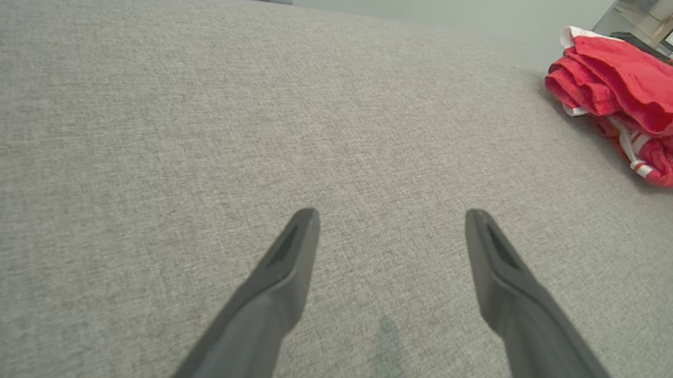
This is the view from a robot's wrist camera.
Q1. Could you check if the point at (456, 80) is closer to the camera than 120 mm? Write 1 for yes and 0 for no.
A1. 0

Q2. whats closer to the camera the point at (45, 235) or the point at (454, 250)
A2. the point at (45, 235)

Q3. The point at (575, 364) and the point at (627, 343): how much farther off is the second one? [millimeters]
A3. 117 mm

Q4. Distance from camera: which is greater, the point at (579, 72) or the point at (199, 125)?
A4. the point at (579, 72)

Q5. Find the distance between the point at (575, 364) and the point at (456, 80). [millimeters]
A5. 278 mm

Q6. Distance from the point at (454, 250) to the point at (45, 235)? [millimeters]
A6. 160 mm

